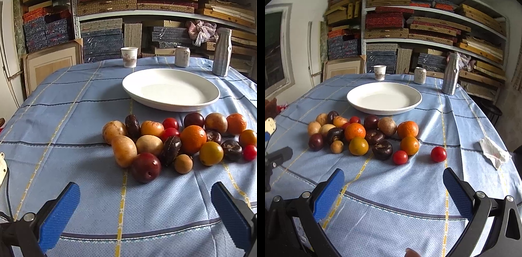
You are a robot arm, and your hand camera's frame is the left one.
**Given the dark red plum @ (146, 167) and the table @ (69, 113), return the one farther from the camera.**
Farther: the table

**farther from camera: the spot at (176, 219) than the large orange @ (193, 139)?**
No

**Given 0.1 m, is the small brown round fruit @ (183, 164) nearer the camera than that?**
No

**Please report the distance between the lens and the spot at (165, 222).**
It's roughly 14.8 cm from the lens.

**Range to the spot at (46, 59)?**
I'd say 127.4 cm.

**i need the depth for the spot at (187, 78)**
The camera is 46.5 cm from the spot at (187, 78).

